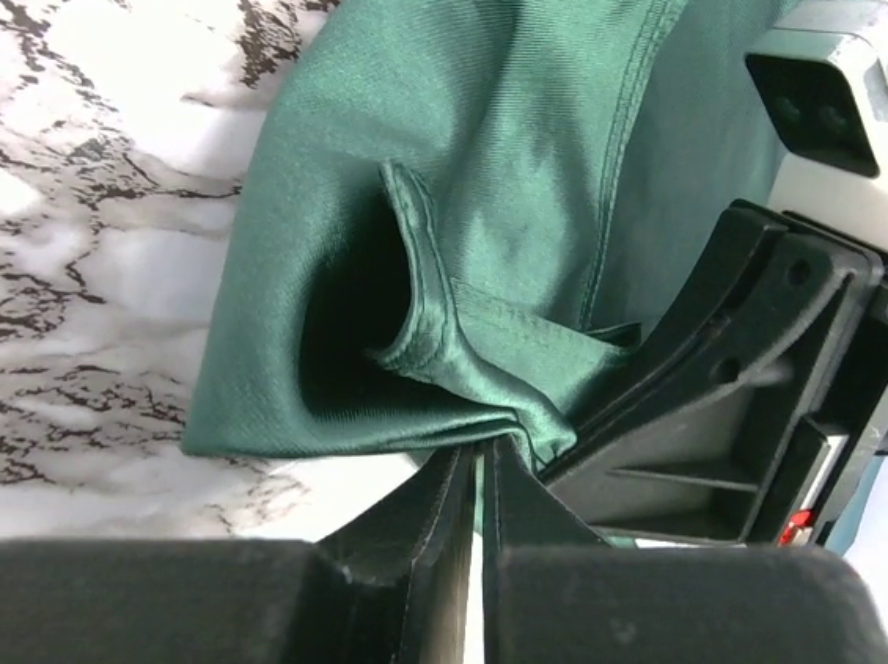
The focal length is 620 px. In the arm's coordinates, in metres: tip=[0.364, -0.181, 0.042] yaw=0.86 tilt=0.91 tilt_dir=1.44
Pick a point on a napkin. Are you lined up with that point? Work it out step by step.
Napkin: pixel (519, 165)
Spot straight below the gripper: (420, 407)
Offset right in the picture ≈ 0.036 m
Offset up in the picture ≈ 0.058 m
Picture right, in the arm's axes = (cos(yaw), sin(yaw)) = (cos(0.86), sin(0.86)) = (0.652, 0.758)
Picture up, in the arm's axes = (-sin(yaw), cos(yaw)) = (-0.758, 0.652)
Move = offset right · picture right + offset up · picture up = 0.036 · (0.652, 0.758) + 0.058 · (-0.758, 0.652) = (-0.020, 0.065) m
New position = tip + move = (0.364, -0.181) + (-0.020, 0.065) = (0.344, -0.116) m
Length of the move = √((-0.020)² + 0.065²) = 0.068 m
Lined up (within 0.02 m)? 0.068 ≥ 0.02, so no
